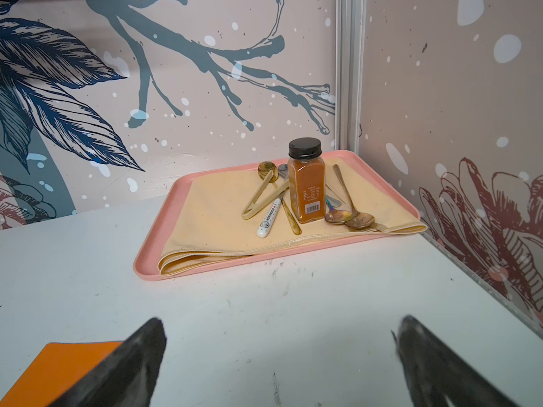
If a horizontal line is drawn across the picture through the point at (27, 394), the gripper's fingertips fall above it.
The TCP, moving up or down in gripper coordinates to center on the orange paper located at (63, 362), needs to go 14 cm down.
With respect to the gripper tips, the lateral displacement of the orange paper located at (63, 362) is 20 cm to the left.
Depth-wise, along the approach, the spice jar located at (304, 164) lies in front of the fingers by 23 cm.
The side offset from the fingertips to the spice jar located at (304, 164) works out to 3 cm to the right.
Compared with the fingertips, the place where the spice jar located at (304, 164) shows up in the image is higher.
